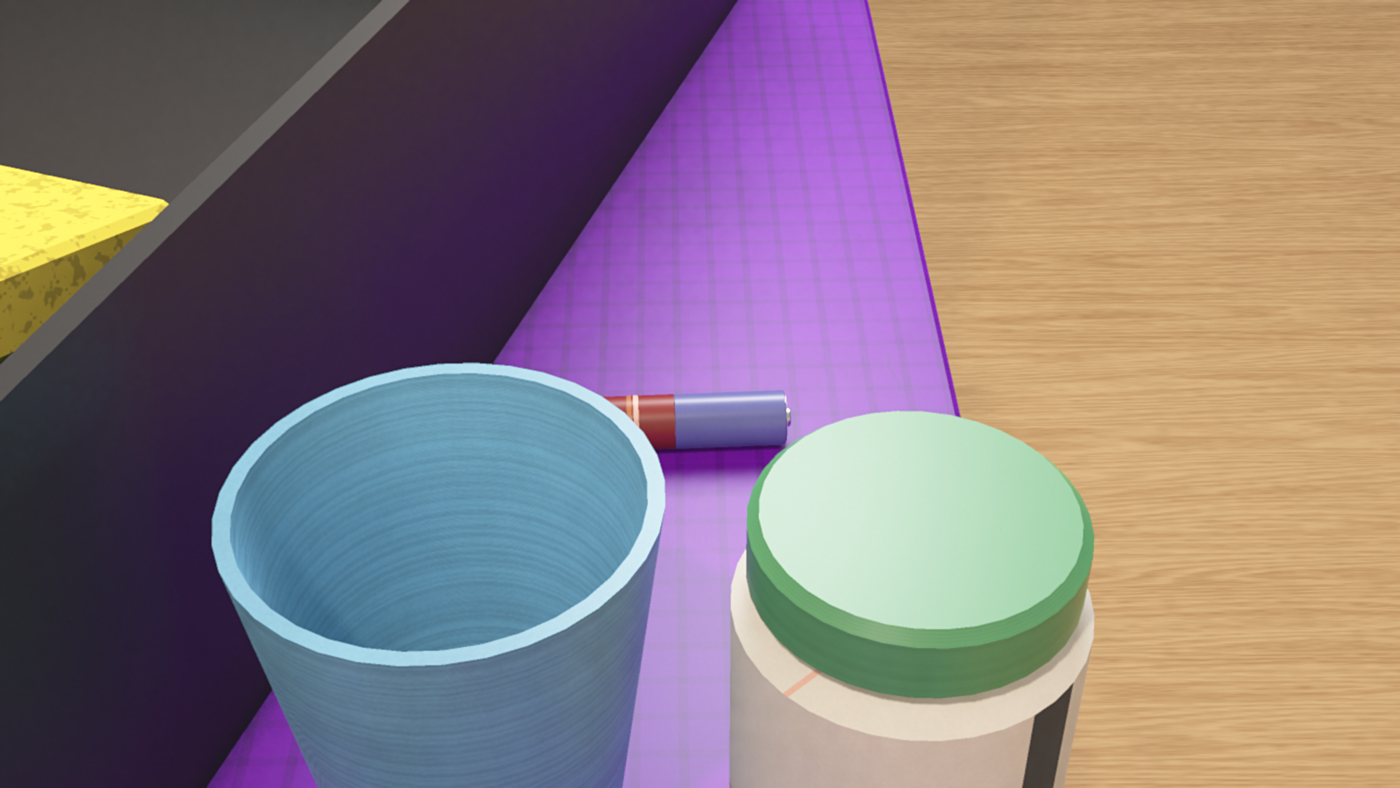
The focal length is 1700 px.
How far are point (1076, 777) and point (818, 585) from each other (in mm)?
1232

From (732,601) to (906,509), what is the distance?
34 mm

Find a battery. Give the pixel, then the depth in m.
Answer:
(709, 418), 0.437 m

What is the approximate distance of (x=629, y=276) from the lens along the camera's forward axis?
0.509m

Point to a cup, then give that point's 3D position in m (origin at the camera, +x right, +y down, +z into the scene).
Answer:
[447,563], at (-0.051, 0.035, 0.346)

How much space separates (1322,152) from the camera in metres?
2.223

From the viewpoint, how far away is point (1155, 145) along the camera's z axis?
2.239 metres

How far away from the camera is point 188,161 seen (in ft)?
1.828

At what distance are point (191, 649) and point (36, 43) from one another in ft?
1.193

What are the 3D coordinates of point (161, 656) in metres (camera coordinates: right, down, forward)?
(-0.105, 0.051, 0.332)

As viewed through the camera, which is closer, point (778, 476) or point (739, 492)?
point (778, 476)

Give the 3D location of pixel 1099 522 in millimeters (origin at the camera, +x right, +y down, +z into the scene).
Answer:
(392, 126, 1666)

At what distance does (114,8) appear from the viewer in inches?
25.49

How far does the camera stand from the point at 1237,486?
5.598 ft

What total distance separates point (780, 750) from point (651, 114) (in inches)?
13.24

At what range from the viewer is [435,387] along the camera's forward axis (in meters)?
0.325

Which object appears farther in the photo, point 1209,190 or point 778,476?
point 1209,190

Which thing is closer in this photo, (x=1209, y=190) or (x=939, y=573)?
(x=939, y=573)

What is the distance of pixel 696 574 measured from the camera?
0.409 m
